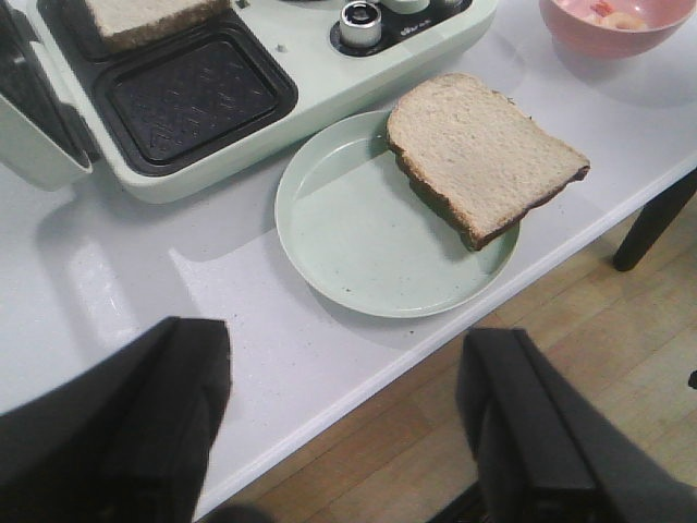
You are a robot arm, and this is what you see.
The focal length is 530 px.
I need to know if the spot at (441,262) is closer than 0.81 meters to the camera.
Yep.
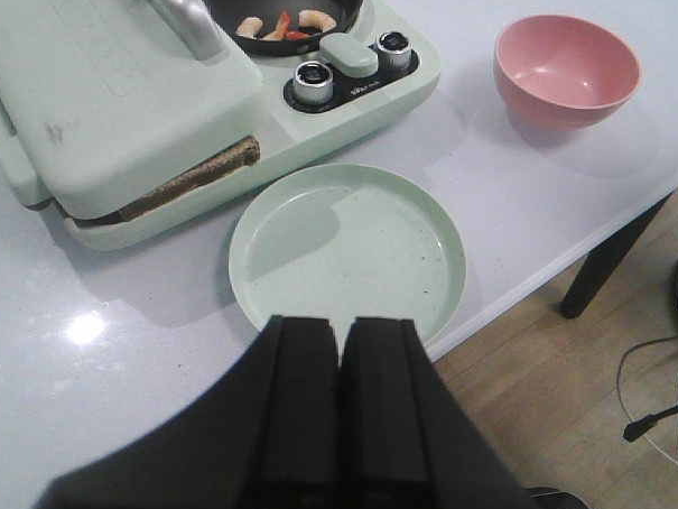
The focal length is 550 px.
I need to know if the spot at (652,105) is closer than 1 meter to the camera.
Yep.
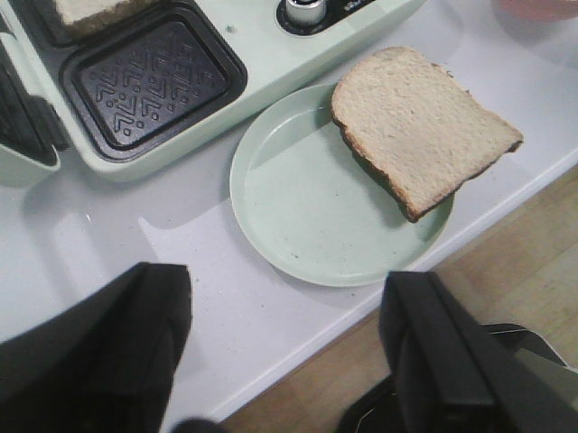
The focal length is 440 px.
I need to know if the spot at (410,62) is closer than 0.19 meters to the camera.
Nope.
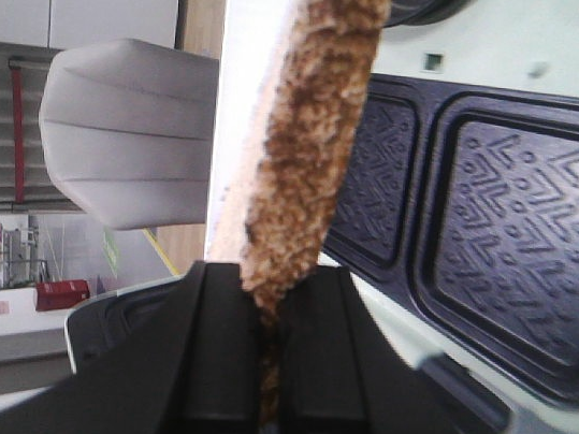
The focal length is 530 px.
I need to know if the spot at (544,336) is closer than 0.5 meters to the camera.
Yep.
